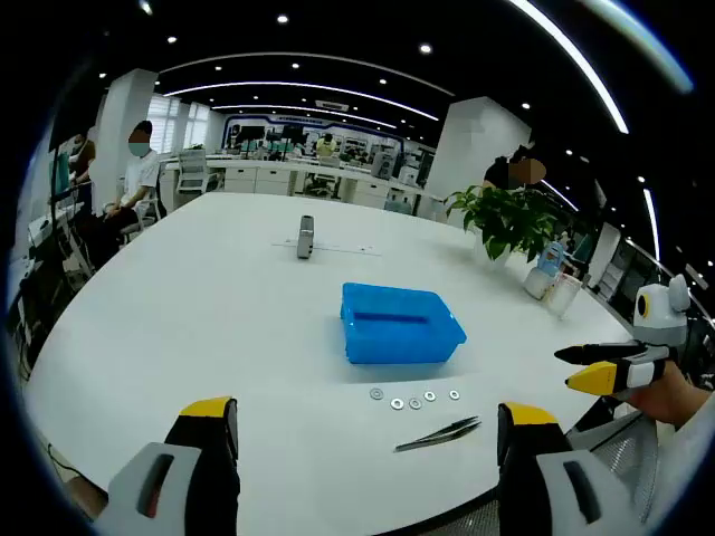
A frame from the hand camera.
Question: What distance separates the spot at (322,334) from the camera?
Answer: 39.8 cm

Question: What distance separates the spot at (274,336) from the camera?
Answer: 36.3 cm

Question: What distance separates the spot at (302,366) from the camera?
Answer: 32.2 cm

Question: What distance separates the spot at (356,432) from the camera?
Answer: 24.4 cm

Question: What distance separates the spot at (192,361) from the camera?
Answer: 26.4 cm

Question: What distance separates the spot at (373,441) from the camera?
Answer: 23.6 cm

